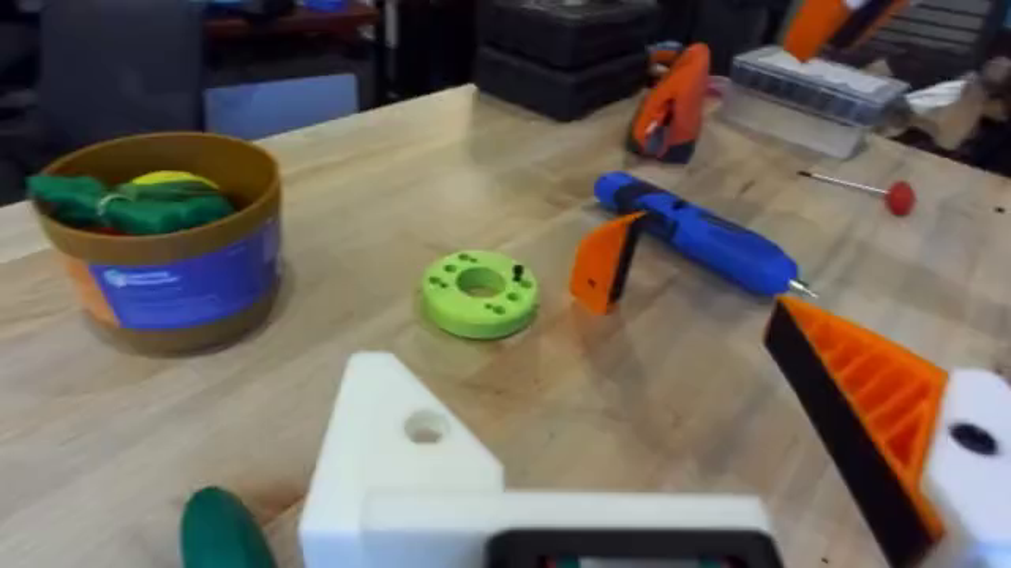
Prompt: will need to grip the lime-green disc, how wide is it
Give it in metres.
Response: 0.086 m or so.

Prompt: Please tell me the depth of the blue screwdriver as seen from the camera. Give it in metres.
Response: It's roughly 0.493 m from the lens.

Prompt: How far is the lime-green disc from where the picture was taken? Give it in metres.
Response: Close to 0.460 m.

